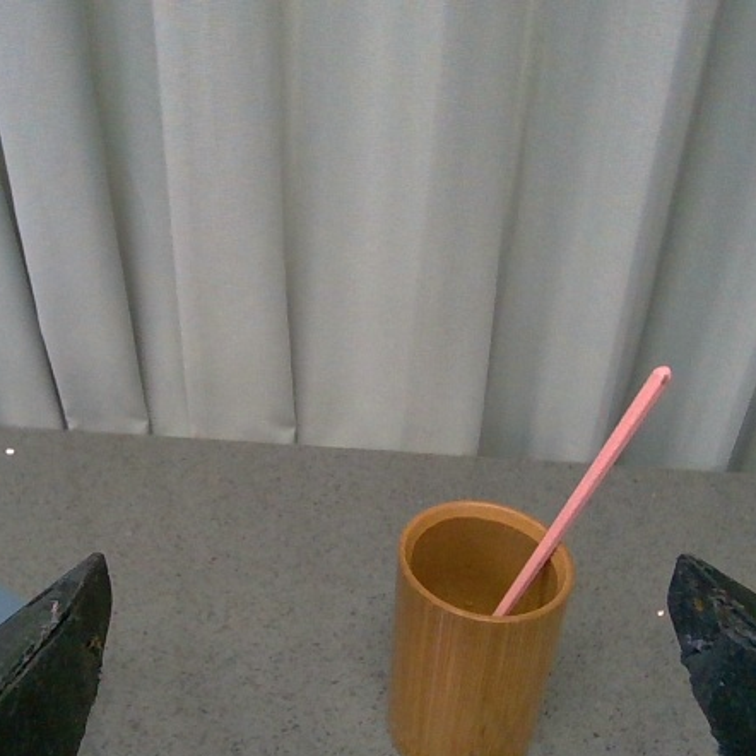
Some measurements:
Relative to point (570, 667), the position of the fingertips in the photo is higher.
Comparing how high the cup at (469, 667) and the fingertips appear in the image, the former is lower.
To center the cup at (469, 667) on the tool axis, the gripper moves 0.060 meters to the right and 0.184 meters down.
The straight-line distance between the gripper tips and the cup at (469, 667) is 0.237 meters.
